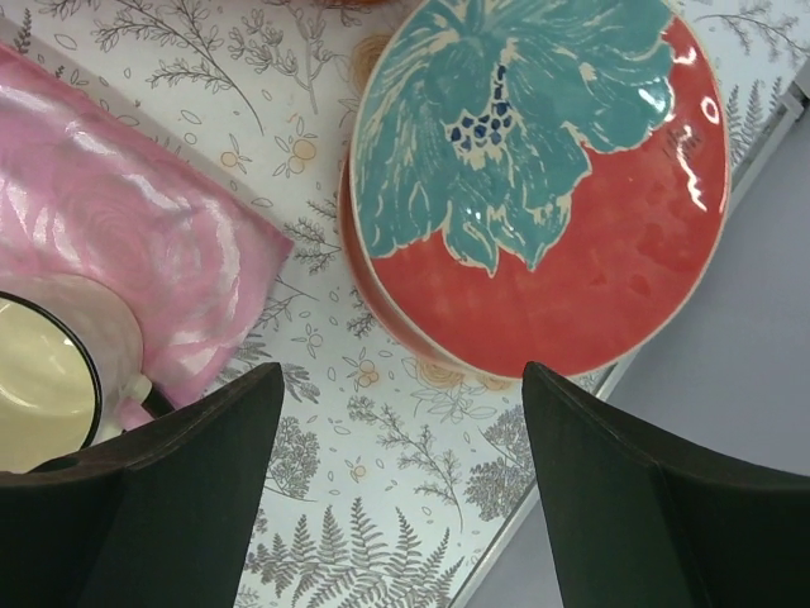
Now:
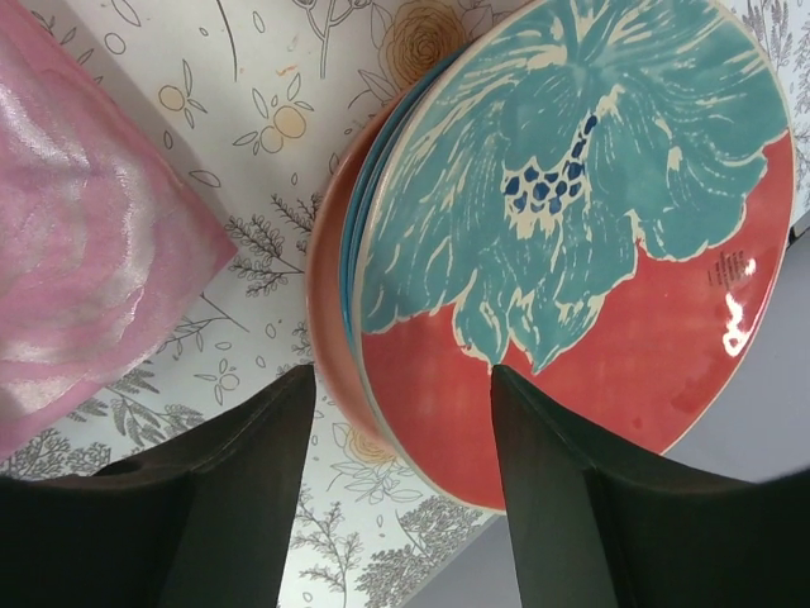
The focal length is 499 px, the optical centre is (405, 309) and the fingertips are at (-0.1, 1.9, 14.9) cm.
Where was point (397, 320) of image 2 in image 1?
[398, 247]
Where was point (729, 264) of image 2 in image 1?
[680, 137]
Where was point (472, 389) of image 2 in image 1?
[479, 290]
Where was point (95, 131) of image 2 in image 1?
[189, 187]
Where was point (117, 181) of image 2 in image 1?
[207, 213]
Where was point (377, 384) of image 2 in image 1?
[396, 294]
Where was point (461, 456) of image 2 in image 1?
[484, 340]
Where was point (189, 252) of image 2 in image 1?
[259, 248]
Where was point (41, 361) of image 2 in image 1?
[194, 341]
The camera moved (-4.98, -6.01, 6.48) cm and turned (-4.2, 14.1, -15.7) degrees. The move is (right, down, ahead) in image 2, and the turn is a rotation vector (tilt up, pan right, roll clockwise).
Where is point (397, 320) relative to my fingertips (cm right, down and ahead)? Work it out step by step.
In image 1: (398, 247)
Lens distortion: small
Without the rotation = (398, 247) rotated by (4.2, -14.1, 15.7) degrees = (296, 190)
Shift in y = 190 - 320 = -130 px
Pixels from centre = 190 - 309 = -119 px
Depth = (focal length * move down - pixels from centre * move ahead) / shift = (499 * (-6.01) - (-119) * 6.48) / (-130) = (-2998.99 - (-771.12)) / (-130) = -2227.87 / (-130) = 17.1 cm
Right of the camera = (x - centre x) * depth / focal length = (397 - 405) * 17.1 / 499 = -0.3 cm
Down from the camera = (y - centre y) * depth / focal length = (320 - 309) * 17.1 / 499 = 0.4 cm
Offset = (right, down, depth) - fingertips = (-0.3, 0.4, 17.1) - (-0.1, 1.9, 14.9) = (-0.2, -1.5, 2.2) cm
Between the fingers? no
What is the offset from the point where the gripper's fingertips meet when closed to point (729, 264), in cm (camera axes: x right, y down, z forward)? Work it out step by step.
In image 1: (680, 137)
Lens distortion: small
Without the rotation = (680, 137) rotated by (4.2, -14.1, 15.7) degrees = (578, 175)
Shift in x = 578 - 729 = -151 px
Pixels from centre = 578 - 405 = 173 px
Depth = (focal length * move right - pixels from centre * move ahead) / shift = (499 * (-4.98) - 173 * 6.48) / (-151) = (-2485.02 - 1121.04) / (-151) = -3606.06 / (-151) = 23.9 cm
Right of the camera ≈ 15.7 cm
Down from the camera ≈ -2.2 cm
Offset = (right, down, depth) - fingertips = (15.7, -2.2, 23.9) - (-0.1, 1.9, 14.9) = (15.8, -4.1, 9.0) cm
Between the fingers? no
